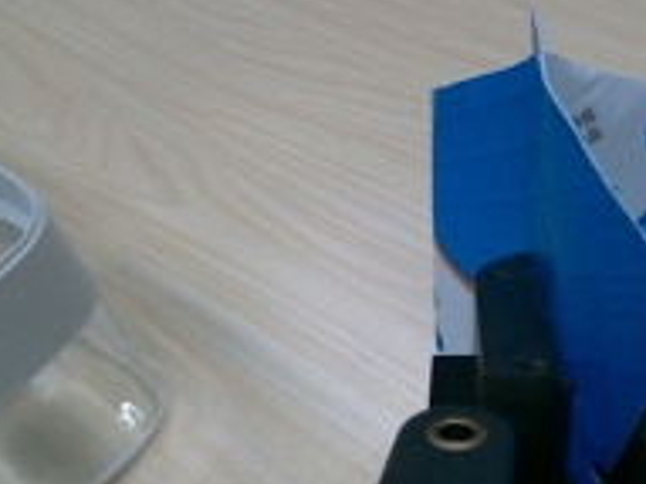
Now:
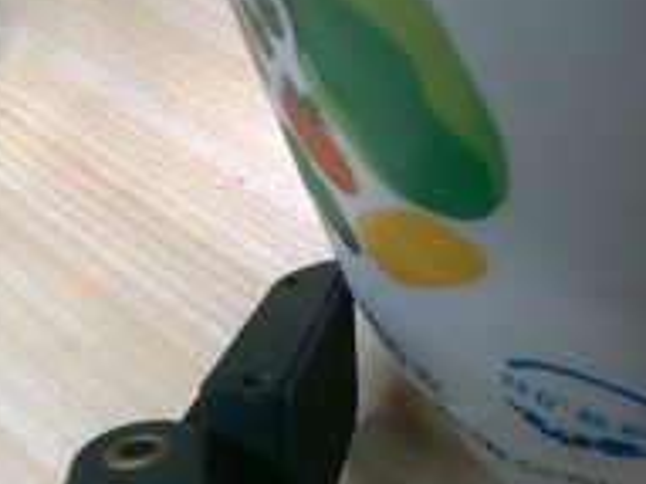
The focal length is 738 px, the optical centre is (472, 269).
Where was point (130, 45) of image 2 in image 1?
[244, 417]
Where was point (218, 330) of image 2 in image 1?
out of view
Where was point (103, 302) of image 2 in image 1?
out of view
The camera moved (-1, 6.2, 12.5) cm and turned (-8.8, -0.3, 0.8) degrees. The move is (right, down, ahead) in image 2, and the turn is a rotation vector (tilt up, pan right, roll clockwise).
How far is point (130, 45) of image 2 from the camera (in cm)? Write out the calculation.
Same point in image 1: (244, 417)
Lens distortion: small
Corrected for the turn = (244, 417) rotated by (8.8, 0.3, -0.8) degrees = (254, 305)
Parallax in y = 305 - 45 = 260 px
Pixels from centre = 305 - 269 = 36 px
Depth = (focal length * move down - pixels from centre * move ahead) / parallax = (738 * 6.2 - 36 * 12.5) / 260 = (4575.6 - 450) / 260 = 4125.6 / 260 = 15.9 cm
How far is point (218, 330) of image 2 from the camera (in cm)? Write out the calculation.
Same point in image 1: out of view, so can't triangulate
Depth ≈ 11.9 cm
